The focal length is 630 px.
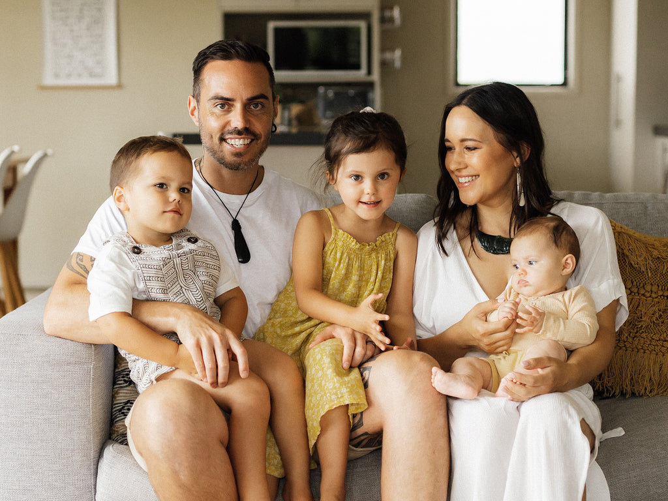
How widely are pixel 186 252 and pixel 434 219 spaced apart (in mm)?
710

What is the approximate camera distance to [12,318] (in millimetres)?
1483

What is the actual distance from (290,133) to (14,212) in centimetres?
171

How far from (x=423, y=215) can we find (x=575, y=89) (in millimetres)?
3674

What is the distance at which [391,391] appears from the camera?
133cm

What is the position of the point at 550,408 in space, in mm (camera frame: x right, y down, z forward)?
(434, 316, 1265)

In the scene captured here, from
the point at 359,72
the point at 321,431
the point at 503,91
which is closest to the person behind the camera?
the point at 321,431

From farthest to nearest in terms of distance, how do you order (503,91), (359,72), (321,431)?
(359,72)
(503,91)
(321,431)

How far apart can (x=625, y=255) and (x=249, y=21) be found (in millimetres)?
3660

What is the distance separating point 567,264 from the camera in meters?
1.50

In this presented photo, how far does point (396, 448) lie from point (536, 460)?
0.27 metres

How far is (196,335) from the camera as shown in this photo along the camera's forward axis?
52.2 inches

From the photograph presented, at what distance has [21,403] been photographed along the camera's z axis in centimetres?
135

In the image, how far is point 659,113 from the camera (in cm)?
453

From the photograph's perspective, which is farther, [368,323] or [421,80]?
[421,80]

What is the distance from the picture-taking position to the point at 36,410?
1.36 metres

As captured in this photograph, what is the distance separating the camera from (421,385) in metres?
1.31

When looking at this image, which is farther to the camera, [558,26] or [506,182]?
[558,26]

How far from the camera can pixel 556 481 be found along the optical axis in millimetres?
1208

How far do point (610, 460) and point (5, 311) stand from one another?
371cm

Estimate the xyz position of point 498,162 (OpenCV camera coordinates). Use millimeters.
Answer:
(422, -228, 1624)

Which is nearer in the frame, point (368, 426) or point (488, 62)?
point (368, 426)

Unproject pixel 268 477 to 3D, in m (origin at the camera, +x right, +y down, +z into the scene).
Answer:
(-0.14, 0.50, 1.38)
